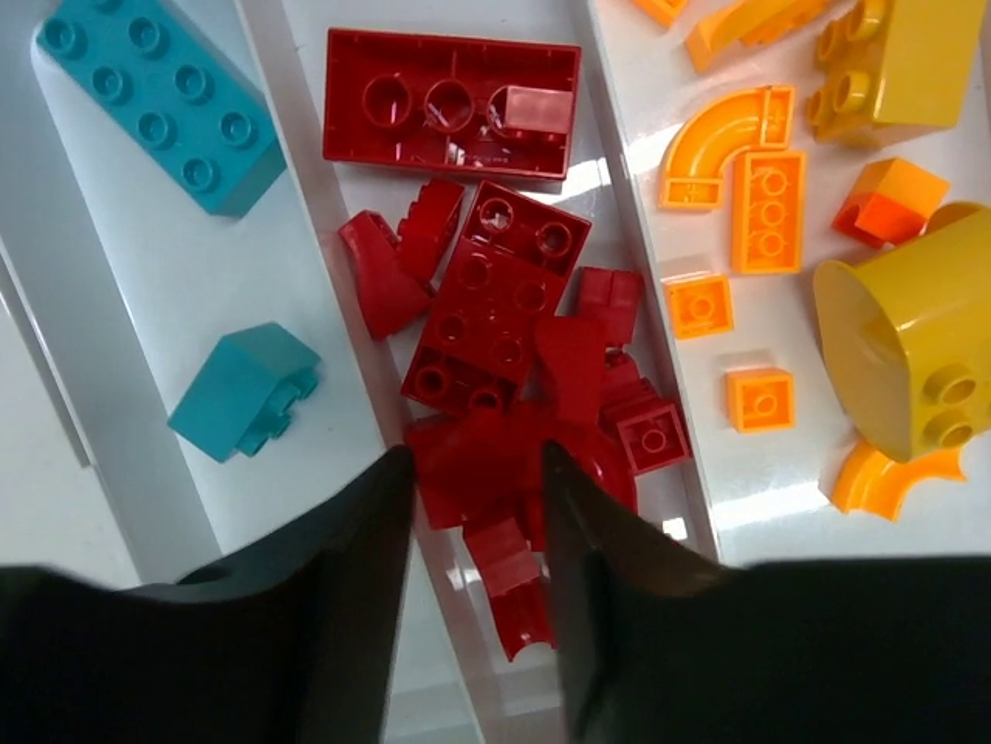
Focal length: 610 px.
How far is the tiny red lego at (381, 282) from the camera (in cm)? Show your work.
Physical size ≈ 3.2 cm
Opposite edges: (344, 225), (408, 323)
Size in pixels = √((408 - 344)² + (323 - 225)²) = 117 px
Depth = focal length × physical size / size in pixels = 610 × 3.2 / 117 = 16.7 cm
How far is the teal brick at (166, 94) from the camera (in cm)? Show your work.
Physical size ≈ 3.2 cm
Opposite edges: (128, 133), (212, 48)
Size in pixels = √((212 - 128)² + (133 - 48)²) = 120 px
Depth = focal length × physical size / size in pixels = 610 × 3.2 / 120 = 16.3 cm
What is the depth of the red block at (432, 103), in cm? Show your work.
Physical size ≈ 6.2 cm
Opposite edges: (326, 96), (573, 113)
Size in pixels = √((573 - 326)² + (113 - 96)²) = 248 px
Depth = focal length × physical size / size in pixels = 610 × 6.2 / 248 = 15.2 cm
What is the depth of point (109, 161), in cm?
18.5
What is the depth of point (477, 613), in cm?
20.8
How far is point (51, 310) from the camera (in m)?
0.17
